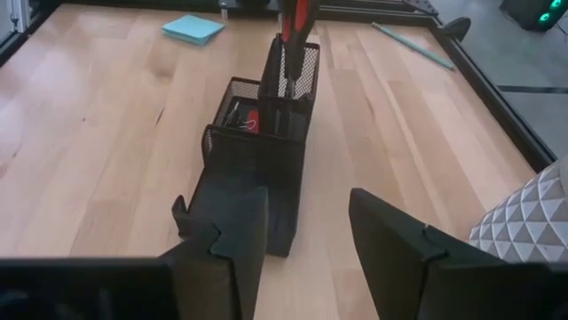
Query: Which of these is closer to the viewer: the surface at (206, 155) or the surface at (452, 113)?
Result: The surface at (206, 155)
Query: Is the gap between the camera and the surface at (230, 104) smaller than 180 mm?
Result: No
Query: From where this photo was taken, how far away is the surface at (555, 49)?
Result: 2333 mm
